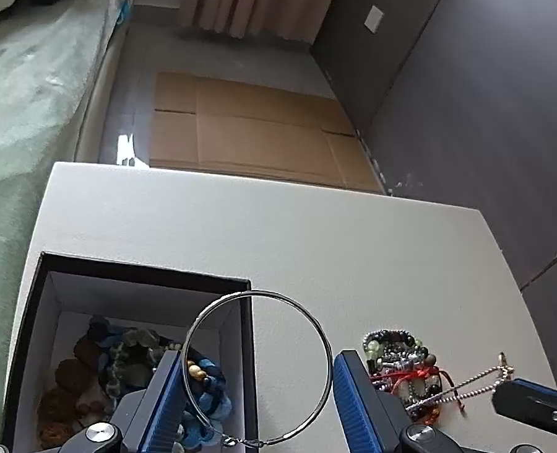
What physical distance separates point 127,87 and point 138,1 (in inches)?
22.99

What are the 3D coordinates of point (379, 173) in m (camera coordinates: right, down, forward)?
(0.315, -0.169, 1.162)

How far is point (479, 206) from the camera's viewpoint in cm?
78.3

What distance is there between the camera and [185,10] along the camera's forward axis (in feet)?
4.34

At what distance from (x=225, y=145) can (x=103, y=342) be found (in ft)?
3.02

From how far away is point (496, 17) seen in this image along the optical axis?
2.295 feet

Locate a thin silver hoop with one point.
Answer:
(320, 357)

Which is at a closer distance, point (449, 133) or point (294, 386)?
point (294, 386)

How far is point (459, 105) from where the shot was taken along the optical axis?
84.3cm

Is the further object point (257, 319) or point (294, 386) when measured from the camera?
point (257, 319)

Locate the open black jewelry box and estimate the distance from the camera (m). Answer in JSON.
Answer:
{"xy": [33, 320], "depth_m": 0.139}

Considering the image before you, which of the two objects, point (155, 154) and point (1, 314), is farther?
point (155, 154)

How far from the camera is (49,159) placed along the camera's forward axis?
0.947ft

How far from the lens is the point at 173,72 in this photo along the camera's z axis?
1.22 meters

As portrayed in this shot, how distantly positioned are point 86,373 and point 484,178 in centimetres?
85.5

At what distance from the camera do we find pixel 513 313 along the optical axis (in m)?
0.32

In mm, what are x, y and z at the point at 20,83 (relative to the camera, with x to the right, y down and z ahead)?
(-270, -160, 318)

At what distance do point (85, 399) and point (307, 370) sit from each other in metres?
0.13

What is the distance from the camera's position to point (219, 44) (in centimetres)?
145.6
